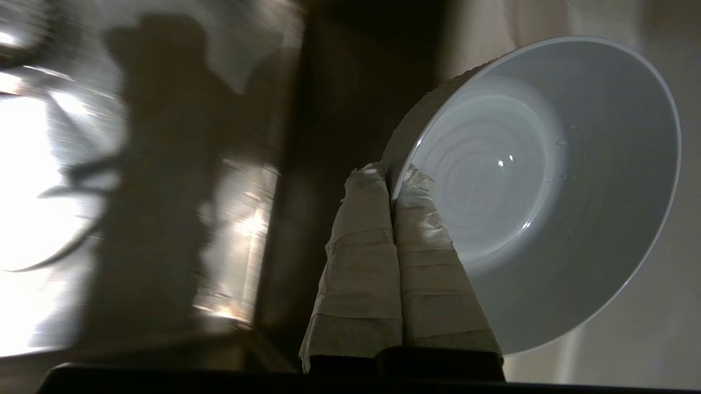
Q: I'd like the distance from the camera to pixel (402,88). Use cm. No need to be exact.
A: 27 centimeters
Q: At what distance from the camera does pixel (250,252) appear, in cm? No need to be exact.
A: 40 centimeters
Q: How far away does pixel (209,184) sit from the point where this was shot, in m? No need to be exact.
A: 0.36 meters
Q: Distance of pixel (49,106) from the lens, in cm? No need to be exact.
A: 28 centimeters
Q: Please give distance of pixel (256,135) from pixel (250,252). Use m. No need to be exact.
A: 0.13 meters
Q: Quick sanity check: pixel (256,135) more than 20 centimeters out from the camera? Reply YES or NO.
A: YES
